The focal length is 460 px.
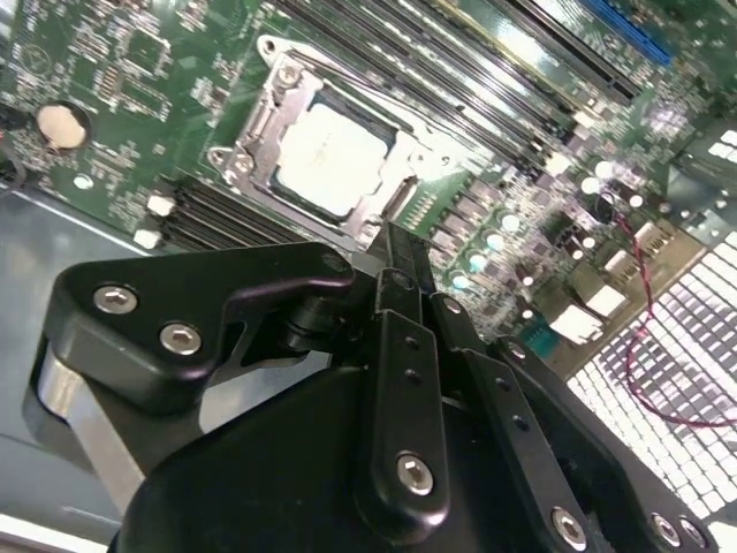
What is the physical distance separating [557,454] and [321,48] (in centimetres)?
17.9

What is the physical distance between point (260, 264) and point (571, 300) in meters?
0.19

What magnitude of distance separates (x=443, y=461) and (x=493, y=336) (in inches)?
8.60

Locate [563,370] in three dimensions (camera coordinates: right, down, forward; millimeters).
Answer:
(108, 54, 250)

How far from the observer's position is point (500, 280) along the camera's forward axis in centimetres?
25.7

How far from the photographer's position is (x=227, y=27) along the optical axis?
0.19 m

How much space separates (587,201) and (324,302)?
0.18m

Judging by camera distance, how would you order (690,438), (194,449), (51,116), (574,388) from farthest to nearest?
(574,388)
(51,116)
(690,438)
(194,449)

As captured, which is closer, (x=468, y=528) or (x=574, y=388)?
(x=468, y=528)

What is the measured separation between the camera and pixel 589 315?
234mm

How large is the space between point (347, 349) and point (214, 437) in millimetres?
52

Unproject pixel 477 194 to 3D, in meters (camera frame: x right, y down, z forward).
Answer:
(0.054, -0.039, 0.224)

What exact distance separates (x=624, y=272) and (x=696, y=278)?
3.4 cm

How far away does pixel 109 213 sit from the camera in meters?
0.24

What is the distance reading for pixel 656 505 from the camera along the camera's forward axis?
84mm

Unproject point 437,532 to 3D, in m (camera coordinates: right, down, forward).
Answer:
(0.010, 0.037, 0.064)

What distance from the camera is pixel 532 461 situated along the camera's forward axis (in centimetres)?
7.6

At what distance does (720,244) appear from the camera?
204mm

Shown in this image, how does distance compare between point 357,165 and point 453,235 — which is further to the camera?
point 453,235

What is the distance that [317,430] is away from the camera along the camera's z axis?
0.07 meters

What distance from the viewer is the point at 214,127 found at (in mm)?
214

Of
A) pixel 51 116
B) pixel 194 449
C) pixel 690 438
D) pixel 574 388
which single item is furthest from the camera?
pixel 574 388

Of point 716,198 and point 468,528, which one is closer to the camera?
point 468,528
